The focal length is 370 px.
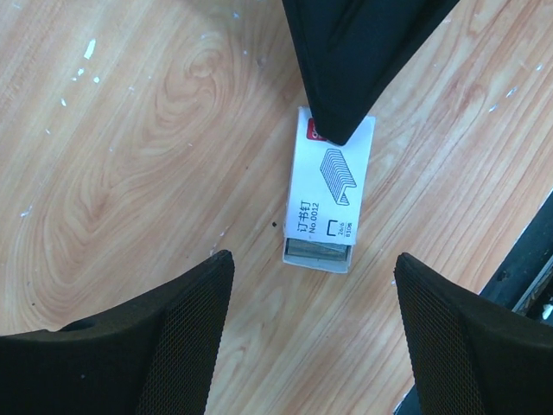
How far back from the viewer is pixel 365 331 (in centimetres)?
17.5

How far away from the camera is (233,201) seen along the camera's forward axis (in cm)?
17.4

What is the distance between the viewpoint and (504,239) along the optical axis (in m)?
0.166

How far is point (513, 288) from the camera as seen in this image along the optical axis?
0.170 metres

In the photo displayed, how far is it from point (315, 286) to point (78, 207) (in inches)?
4.54

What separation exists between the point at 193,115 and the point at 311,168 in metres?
0.060

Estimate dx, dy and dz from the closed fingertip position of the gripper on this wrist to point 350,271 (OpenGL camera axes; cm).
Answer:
(2.0, -1.0, -2.5)

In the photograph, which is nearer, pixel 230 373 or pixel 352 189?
pixel 352 189

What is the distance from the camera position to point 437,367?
0.305ft

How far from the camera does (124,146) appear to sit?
176 millimetres

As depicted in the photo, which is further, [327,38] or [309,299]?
[309,299]

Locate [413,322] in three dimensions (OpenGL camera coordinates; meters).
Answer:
(0.044, -0.037, -0.116)

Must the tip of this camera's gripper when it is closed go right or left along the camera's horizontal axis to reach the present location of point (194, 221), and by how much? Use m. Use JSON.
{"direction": "left", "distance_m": 0.052}

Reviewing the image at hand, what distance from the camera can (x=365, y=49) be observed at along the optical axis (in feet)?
0.388

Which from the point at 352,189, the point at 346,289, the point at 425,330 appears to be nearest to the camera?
the point at 425,330

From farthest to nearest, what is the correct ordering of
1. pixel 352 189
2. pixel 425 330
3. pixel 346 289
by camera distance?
1. pixel 346 289
2. pixel 352 189
3. pixel 425 330

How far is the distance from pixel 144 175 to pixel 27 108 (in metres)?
0.059

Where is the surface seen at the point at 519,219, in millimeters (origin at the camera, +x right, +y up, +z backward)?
(115, -5, -164)

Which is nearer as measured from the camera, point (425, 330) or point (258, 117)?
point (425, 330)

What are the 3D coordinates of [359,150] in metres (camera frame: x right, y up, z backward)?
(0.035, 0.023, -0.152)

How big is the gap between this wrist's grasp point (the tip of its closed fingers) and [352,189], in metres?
0.033

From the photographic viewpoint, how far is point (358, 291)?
0.569ft

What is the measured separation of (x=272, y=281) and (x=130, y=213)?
7.3cm

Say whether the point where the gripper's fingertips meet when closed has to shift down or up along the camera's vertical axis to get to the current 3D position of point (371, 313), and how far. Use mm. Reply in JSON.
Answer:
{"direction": "down", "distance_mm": 31}

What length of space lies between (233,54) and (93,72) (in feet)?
0.206

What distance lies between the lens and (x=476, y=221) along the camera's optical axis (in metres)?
0.166
